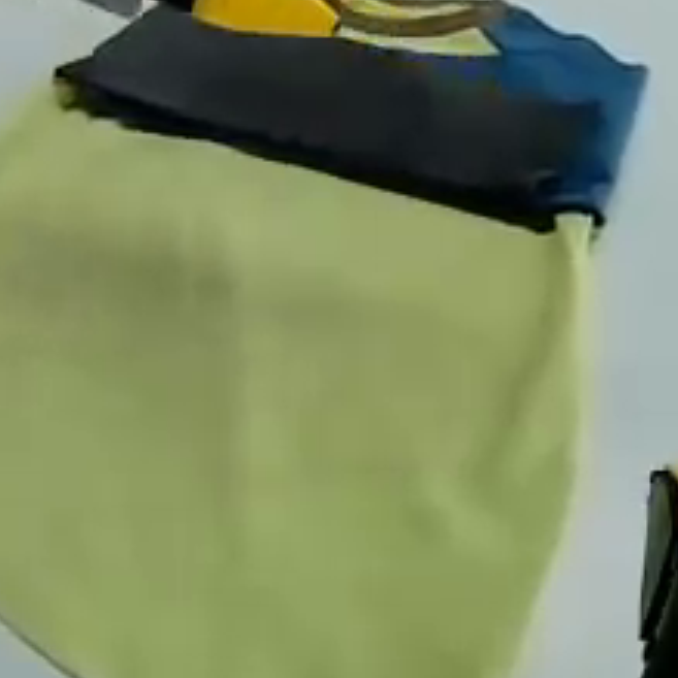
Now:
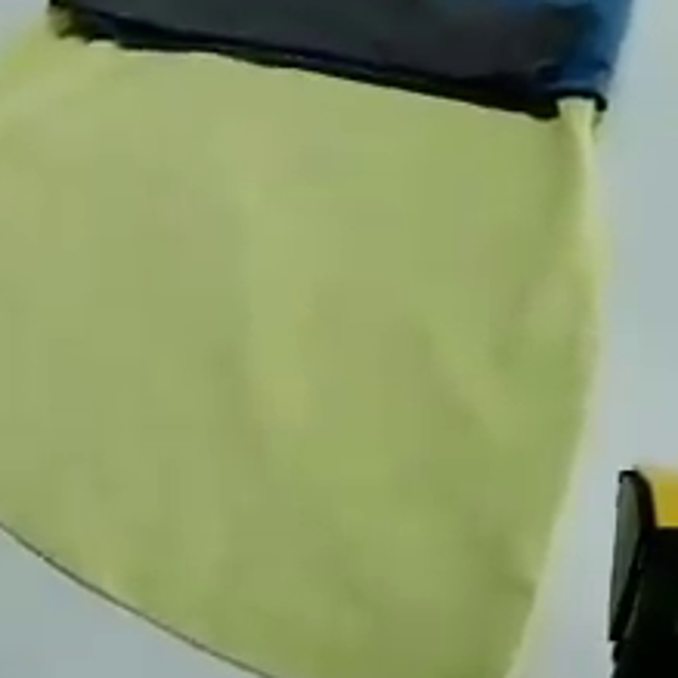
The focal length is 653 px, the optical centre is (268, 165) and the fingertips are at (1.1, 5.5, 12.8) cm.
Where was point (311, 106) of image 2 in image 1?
[309, 205]
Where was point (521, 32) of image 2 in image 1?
[524, 134]
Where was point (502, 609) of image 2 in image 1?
out of view
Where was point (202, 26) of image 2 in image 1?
[205, 111]
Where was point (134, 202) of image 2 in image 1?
[128, 299]
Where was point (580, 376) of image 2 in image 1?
[559, 500]
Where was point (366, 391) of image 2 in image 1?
[346, 507]
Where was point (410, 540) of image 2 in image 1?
[381, 651]
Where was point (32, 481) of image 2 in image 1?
[17, 566]
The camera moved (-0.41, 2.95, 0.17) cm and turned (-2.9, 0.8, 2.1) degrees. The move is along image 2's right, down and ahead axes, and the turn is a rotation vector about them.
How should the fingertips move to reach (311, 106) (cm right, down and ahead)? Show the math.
In image 1: (309, 205)
Lens distortion: small
With the camera's turn undone = (309, 205) rotated by (2.9, -0.8, -2.1) degrees = (301, 171)
Parallax in y = 171 - 106 = 65 px
Pixels from centre = 171 - 165 = 6 px
Depth = (focal length * move down - pixels from centre * move ahead) / parallax = (653 * 2.95 - 6 * 0.17) / 65 = (1926.35 - 1.02) / 65 = 1925.33 / 65 = 29.6 cm
Right of the camera = (x - centre x) * depth / focal length = (311 - 268) * 29.6 / 653 = 1.9 cm
Down from the camera = (y - centre y) * depth / focal length = (106 - 165) * 29.6 / 653 = -2.7 cm
From the fingertips = (right, down, depth) - fingertips = (1.9, -2.7, 29.6) - (1.1, 5.5, 12.8) = (0.8, -8.2, 16.8) cm
Between the fingers? no
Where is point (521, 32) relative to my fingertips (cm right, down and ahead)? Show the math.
In image 1: (524, 134)
Lens distortion: too large to triangulate
Estimated depth ~ 30.7 cm
Right of the camera ~ 12.7 cm
Down from the camera ~ -6.7 cm
From the fingertips = (right, down, depth) - fingertips = (12.7, -6.7, 30.7) - (1.1, 5.5, 12.8) = (11.6, -12.2, 17.9) cm
Between the fingers? no
